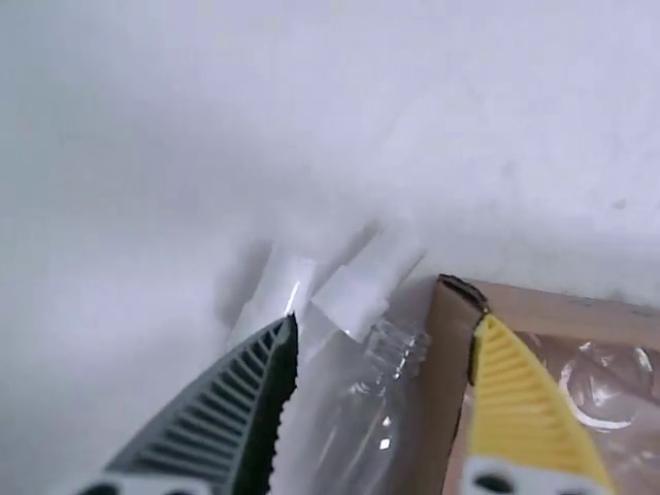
the spot at (156, 238) depth estimate: 16.3 cm
the spot at (652, 449) depth estimate: 18.6 cm
the spot at (595, 23) depth estimate: 16.9 cm
the spot at (568, 180) depth estimate: 17.5 cm
the spot at (406, 440) depth estimate: 17.1 cm
the spot at (510, 69) depth estimate: 16.8 cm
Distance (the spot at (156, 238), the spot at (595, 23)): 17.5 cm
